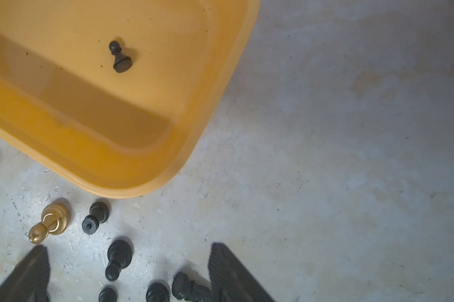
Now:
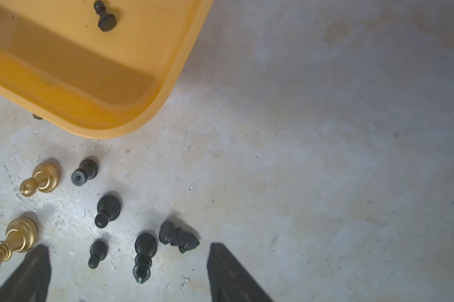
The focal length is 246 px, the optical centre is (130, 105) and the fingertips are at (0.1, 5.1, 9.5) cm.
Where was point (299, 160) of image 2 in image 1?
[324, 216]
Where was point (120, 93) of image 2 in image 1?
[135, 137]
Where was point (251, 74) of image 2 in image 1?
[273, 122]
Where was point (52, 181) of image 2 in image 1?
[61, 223]
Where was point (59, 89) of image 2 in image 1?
[71, 130]
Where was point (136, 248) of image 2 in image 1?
[147, 300]
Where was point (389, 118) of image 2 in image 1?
[425, 177]
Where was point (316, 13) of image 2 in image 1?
[344, 61]
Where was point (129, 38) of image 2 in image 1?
[145, 80]
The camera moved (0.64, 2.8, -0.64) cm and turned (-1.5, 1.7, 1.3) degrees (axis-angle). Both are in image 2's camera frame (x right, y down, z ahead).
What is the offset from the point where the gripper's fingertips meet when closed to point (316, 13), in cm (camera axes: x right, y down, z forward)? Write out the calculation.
Match in image 1: (344, 61)
Lens distortion: small, but non-square pixels can throw off triangulation
Depth ≈ 18.7 cm
Right of the camera ≈ 14.2 cm
Down from the camera ≈ -6.6 cm
Offset = (right, down, depth) - fingertips = (14.2, -6.6, 18.7) - (0.1, 5.1, 9.5) = (14.1, -11.7, 9.2) cm
Is that point where the fingertips would close? no
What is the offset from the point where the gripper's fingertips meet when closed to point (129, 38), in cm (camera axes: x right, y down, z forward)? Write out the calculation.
Match in image 1: (145, 80)
Lens distortion: small, but non-square pixels can throw off triangulation
Depth ≈ 20.8 cm
Right of the camera ≈ -0.1 cm
Down from the camera ≈ -5.3 cm
Offset = (right, down, depth) - fingertips = (-0.1, -5.3, 20.8) - (0.1, 5.1, 9.5) = (-0.2, -10.4, 11.3) cm
Is that point where the fingertips would close? no
